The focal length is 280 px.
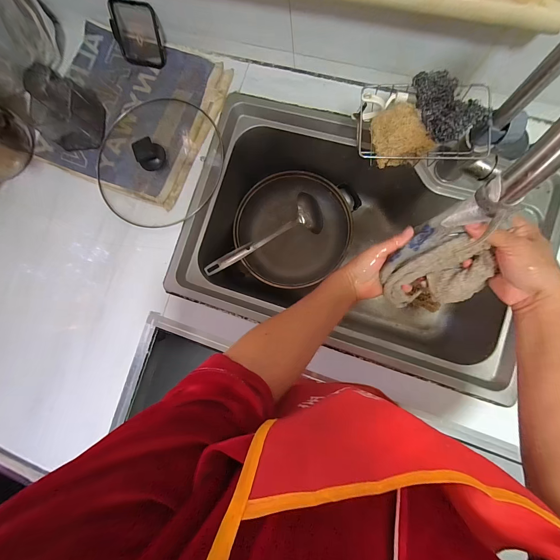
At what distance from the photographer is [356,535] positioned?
0.163 m

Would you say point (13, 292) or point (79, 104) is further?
point (13, 292)

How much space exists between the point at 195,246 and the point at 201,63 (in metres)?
0.399

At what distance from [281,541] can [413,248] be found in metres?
0.344

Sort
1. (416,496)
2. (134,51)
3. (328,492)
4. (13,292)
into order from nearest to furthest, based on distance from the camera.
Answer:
(328,492) → (416,496) → (134,51) → (13,292)

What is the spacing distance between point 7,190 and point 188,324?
1.759 ft

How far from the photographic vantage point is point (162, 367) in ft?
1.990

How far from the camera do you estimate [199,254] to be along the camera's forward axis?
0.600 metres

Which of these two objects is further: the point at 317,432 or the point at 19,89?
the point at 19,89

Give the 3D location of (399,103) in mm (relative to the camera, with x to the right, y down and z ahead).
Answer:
(172, -253, 396)

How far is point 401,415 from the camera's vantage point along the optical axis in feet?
0.718

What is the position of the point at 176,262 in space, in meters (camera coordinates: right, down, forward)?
(-0.220, -0.038, 0.584)

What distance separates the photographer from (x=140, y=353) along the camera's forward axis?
584mm

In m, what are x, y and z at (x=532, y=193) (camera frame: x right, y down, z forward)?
(0.479, -0.164, 0.523)

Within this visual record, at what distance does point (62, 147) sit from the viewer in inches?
24.70

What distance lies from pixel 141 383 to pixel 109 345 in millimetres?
128

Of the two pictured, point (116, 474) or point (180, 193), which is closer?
point (116, 474)

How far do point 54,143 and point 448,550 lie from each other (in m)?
0.899

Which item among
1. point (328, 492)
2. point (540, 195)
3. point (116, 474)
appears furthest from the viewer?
point (540, 195)

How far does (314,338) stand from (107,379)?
539 millimetres

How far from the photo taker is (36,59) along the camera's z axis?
0.607m

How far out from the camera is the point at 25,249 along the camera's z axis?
0.734m

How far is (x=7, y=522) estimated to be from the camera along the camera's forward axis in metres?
0.132
